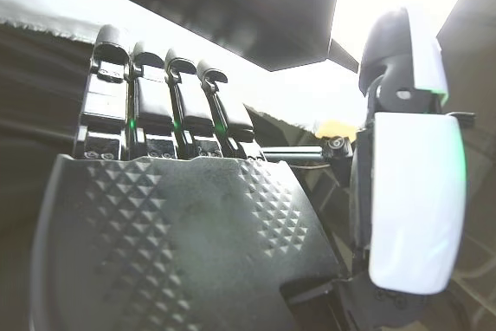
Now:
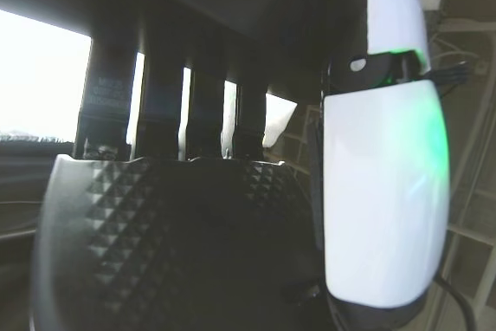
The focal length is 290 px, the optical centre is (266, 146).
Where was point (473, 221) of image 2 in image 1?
out of view
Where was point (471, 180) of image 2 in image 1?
out of view
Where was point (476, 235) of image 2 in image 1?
out of view
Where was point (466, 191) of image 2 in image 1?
out of view
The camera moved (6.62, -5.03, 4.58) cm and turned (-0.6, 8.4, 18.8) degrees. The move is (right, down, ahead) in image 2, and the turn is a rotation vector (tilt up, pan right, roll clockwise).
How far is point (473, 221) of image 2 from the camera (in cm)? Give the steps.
In image 1: out of view, so can't triangulate
Depth by eye ≈ 193.8 cm
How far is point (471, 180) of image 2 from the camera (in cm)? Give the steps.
In image 1: out of view, so can't triangulate
Depth by eye ≈ 194.4 cm
